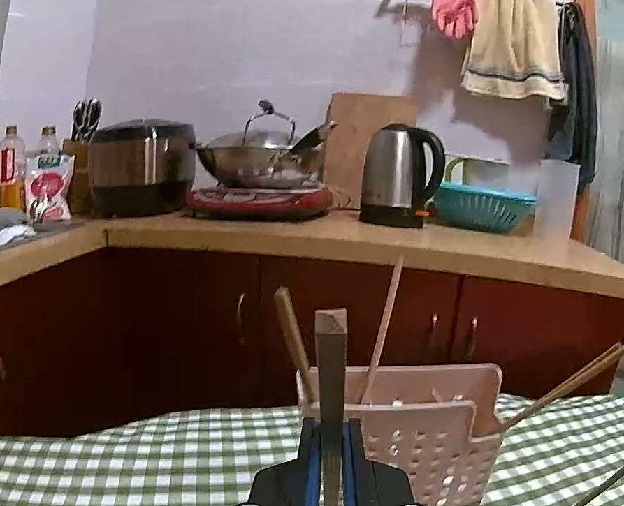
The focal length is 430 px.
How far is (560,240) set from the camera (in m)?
0.986

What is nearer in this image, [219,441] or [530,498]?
[530,498]

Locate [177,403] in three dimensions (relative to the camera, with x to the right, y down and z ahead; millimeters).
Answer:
(-314, 334, 911)

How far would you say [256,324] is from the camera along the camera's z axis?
82.7cm

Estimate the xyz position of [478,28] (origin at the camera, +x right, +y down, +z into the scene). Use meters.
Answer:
(0.455, -0.662, 1.050)

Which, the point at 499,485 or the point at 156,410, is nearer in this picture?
the point at 499,485

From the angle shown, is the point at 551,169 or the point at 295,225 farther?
the point at 551,169

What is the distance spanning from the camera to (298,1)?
1228 millimetres

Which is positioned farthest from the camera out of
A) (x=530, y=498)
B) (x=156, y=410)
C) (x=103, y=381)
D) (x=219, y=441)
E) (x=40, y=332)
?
(x=156, y=410)

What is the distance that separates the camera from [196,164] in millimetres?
1230

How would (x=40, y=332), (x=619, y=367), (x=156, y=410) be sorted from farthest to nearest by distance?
(x=619, y=367), (x=156, y=410), (x=40, y=332)

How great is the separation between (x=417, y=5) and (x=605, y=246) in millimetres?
1109

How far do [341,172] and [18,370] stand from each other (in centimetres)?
97.6

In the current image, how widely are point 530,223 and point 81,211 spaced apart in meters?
1.273

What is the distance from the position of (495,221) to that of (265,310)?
1.948ft

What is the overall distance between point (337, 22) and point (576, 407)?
1221 millimetres

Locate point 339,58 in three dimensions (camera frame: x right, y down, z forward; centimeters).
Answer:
(7.9, -60.7, 124.1)

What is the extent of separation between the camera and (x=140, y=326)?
890 mm

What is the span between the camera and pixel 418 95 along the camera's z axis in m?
1.216

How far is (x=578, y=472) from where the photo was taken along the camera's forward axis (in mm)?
397

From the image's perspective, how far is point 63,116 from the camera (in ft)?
4.395

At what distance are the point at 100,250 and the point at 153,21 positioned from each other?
0.978m

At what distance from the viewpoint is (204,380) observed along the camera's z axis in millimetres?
881
